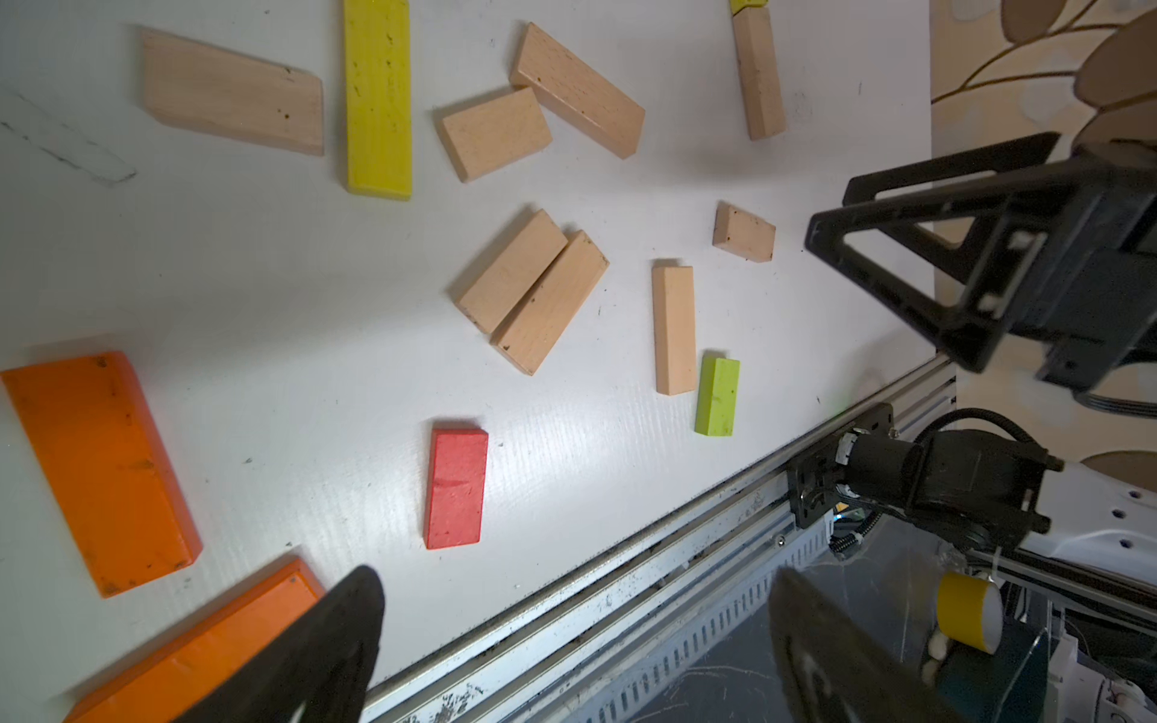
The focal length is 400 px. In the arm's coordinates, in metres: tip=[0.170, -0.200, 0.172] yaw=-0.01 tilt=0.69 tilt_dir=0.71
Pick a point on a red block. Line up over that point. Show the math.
Red block: pixel (455, 445)
Going straight down, the gripper lands at: (435, 452)
Error right in the picture ≈ 0.011 m
Error up in the picture ≈ 0.002 m
Picture right, in the arm's axes = (cos(yaw), sin(yaw)) = (cos(-0.01), sin(-0.01)) = (1.000, -0.010)
Picture up, in the arm's axes = (-sin(yaw), cos(yaw)) = (0.010, 1.000)
Move = error right · picture right + error up · picture up = 0.011 · (1.000, -0.010) + 0.002 · (0.010, 1.000) = (0.011, 0.002) m
Target = tip + move = (0.170, -0.200) + (0.011, 0.002) = (0.181, -0.198) m
Distance to move = √(0.011² + 0.002²) = 0.011 m
Lined up to begin with (within 0.02 m)? 0.011 < 0.02, so yes
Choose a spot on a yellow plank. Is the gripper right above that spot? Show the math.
Yellow plank: pixel (379, 141)
Going straight down, the gripper lands at: (435, 452)
Error right in the picture ≈ -0.024 m
Error up in the picture ≈ 0.146 m
Picture right, in the arm's axes = (cos(yaw), sin(yaw)) = (cos(-0.01), sin(-0.01)) = (1.000, -0.010)
Picture up, in the arm's axes = (-sin(yaw), cos(yaw)) = (0.010, 1.000)
Move = error right · picture right + error up · picture up = -0.024 · (1.000, -0.010) + 0.146 · (0.010, 1.000) = (-0.023, 0.146) m
Target = tip + move = (0.170, -0.200) + (-0.023, 0.146) = (0.147, -0.054) m
Distance to move = √((-0.023)² + 0.146²) = 0.148 m
Lined up (within 0.02 m)? 0.148 ≥ 0.02, so no
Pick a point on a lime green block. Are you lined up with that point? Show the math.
Lime green block: pixel (721, 370)
Going straight down, the gripper lands at: (435, 452)
Error right in the picture ≈ 0.219 m
Error up in the picture ≈ 0.033 m
Picture right, in the arm's axes = (cos(yaw), sin(yaw)) = (cos(-0.01), sin(-0.01)) = (1.000, -0.010)
Picture up, in the arm's axes = (-sin(yaw), cos(yaw)) = (0.010, 1.000)
Move = error right · picture right + error up · picture up = 0.219 · (1.000, -0.010) + 0.033 · (0.010, 1.000) = (0.219, 0.031) m
Target = tip + move = (0.170, -0.200) + (0.219, 0.031) = (0.389, -0.169) m
Distance to move = √(0.219² + 0.031²) = 0.221 m
Lined up (within 0.02 m)? 0.221 ≥ 0.02, so no
